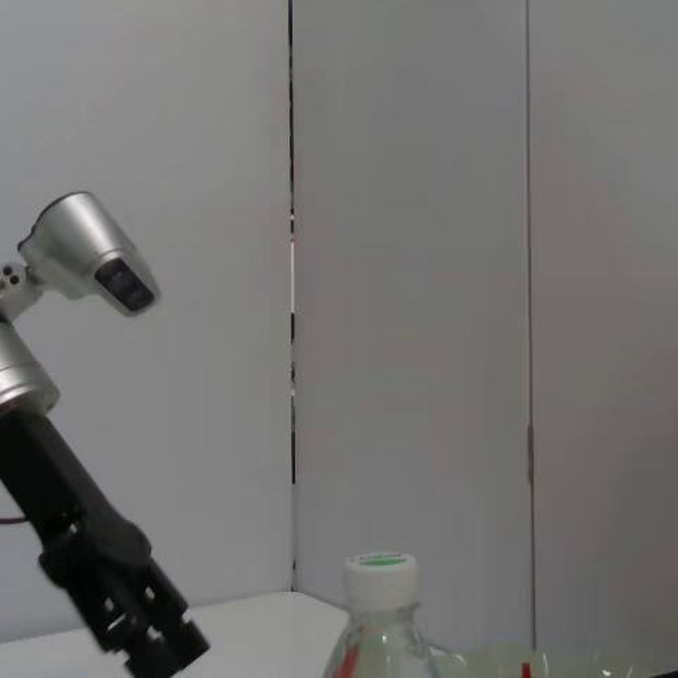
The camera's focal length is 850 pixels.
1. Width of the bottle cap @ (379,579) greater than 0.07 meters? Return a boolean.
false
